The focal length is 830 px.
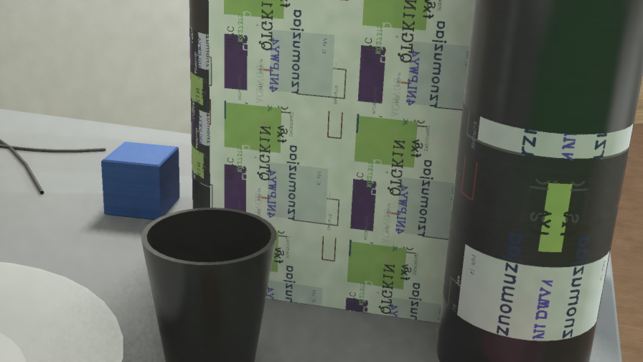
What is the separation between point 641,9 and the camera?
384 mm

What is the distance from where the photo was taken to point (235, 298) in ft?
1.42

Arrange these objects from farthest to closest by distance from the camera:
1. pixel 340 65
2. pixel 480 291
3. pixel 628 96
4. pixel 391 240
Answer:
pixel 391 240 → pixel 340 65 → pixel 480 291 → pixel 628 96

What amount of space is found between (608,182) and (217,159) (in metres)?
0.23

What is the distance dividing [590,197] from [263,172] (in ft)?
0.66

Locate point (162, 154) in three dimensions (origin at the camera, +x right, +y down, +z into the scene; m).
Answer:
(-0.127, -0.021, 0.661)

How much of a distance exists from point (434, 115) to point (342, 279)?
12.4cm

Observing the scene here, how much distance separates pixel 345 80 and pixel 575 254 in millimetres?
162

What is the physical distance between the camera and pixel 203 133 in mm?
609

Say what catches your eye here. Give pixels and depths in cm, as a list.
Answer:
- cup (209, 292): 42.6 cm
- block (141, 180): 64.6 cm

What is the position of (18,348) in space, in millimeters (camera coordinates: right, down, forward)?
(-174, 96, 475)

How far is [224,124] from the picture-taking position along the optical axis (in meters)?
0.51

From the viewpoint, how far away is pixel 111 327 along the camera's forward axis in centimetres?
47.5

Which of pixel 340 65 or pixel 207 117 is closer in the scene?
pixel 340 65

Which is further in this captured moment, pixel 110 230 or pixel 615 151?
pixel 110 230

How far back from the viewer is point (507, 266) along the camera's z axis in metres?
0.43

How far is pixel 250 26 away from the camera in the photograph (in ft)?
1.59

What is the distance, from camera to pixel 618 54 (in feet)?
1.27
